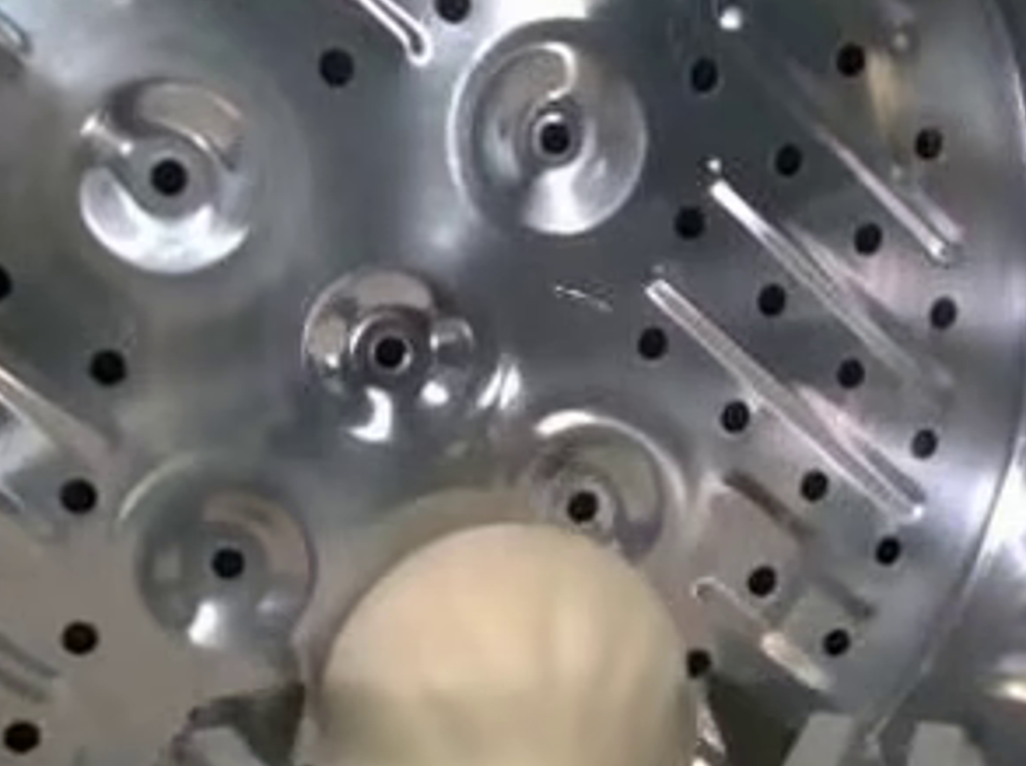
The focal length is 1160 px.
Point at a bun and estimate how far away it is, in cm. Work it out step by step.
Pixel: (498, 676)
Edge pixels: (327, 664), (684, 664)
Apparent size = 684 - 327 = 357 px
Physical size ≈ 7.3 cm
Depth = focal length × physical size / apparent size = 1160 × 7.3 / 357 = 23.7 cm
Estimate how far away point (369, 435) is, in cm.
22.6
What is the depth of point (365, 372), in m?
0.223
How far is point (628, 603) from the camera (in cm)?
23.6
